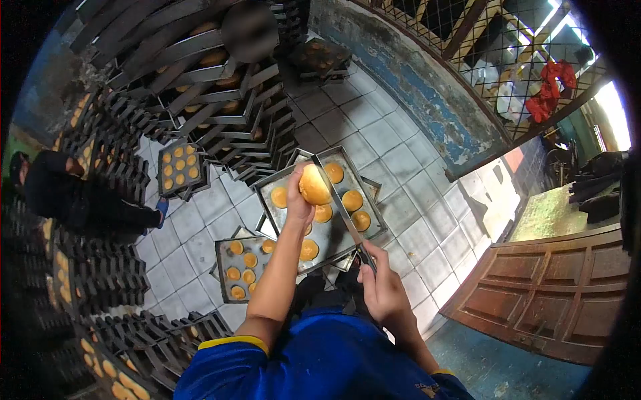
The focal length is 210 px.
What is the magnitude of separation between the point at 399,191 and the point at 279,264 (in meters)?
1.381

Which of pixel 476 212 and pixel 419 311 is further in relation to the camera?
pixel 476 212

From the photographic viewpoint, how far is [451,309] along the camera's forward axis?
4.138 feet

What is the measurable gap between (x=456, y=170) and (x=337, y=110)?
115.5 cm

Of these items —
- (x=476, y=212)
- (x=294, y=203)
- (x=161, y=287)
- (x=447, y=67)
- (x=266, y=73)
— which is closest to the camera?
(x=294, y=203)

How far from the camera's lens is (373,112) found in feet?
5.571

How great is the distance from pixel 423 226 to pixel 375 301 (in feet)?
4.630

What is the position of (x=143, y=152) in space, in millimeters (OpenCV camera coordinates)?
(-1778, -505, 1479)

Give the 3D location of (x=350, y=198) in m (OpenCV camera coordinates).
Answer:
(0.128, -0.019, 0.877)

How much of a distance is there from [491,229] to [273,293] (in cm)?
207.7

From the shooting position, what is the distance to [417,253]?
1450 millimetres

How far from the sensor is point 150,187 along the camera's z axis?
4.693 ft

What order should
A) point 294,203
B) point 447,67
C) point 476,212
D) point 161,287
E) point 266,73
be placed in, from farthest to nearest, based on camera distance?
point 476,212, point 161,287, point 447,67, point 266,73, point 294,203

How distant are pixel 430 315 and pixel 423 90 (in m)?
1.819

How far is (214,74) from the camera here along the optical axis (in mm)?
428

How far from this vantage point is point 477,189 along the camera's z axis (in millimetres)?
1596

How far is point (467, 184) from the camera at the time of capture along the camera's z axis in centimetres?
159.6

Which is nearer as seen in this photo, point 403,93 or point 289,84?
point 403,93

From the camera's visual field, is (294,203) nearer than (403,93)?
Yes

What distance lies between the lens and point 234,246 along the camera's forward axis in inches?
50.14

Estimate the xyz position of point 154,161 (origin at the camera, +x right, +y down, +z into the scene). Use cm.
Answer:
(-163.0, -41.2, 154.4)

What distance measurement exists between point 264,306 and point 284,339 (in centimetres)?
8.3

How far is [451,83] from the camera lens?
102.6cm
